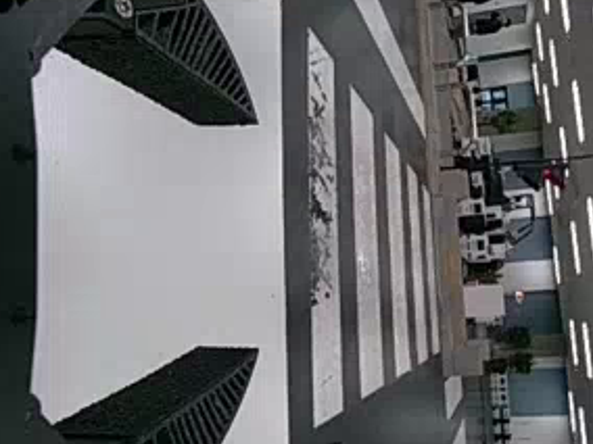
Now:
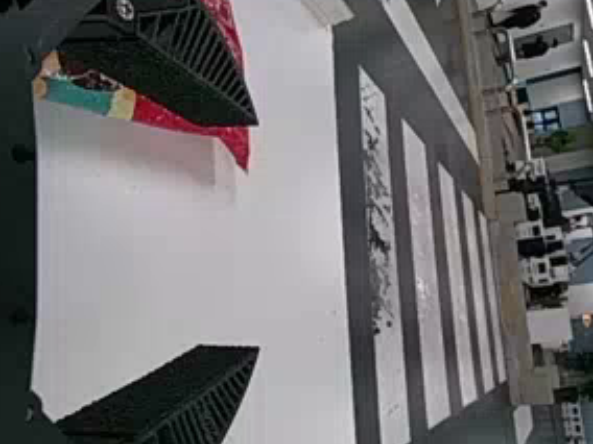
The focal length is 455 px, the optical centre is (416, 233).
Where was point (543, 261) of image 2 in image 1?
[483, 238]
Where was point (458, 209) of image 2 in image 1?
[402, 182]
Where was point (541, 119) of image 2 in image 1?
[490, 98]
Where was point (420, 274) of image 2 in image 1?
[361, 246]
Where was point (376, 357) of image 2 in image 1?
[313, 329]
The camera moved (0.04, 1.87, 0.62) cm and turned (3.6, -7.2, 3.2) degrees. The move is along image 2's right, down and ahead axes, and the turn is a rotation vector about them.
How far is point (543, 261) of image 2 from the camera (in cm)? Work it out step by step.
In image 1: (483, 238)
Lens distortion: small
Corrected for the turn = (483, 238) rotated by (-3.6, 7.2, -3.2) degrees = (544, 262)
Shift in x = 544 - 543 = 1 px, too small to triangulate
Depth by eye ≈ 888.5 cm
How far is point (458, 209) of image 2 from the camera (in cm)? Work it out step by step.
In image 1: (402, 182)
Lens distortion: small
Corrected for the turn = (402, 182) rotated by (-3.6, 7.2, -3.2) degrees = (457, 210)
Shift in x = 457 - 458 = -1 px, too small to triangulate
Depth by eye ≈ 482.0 cm
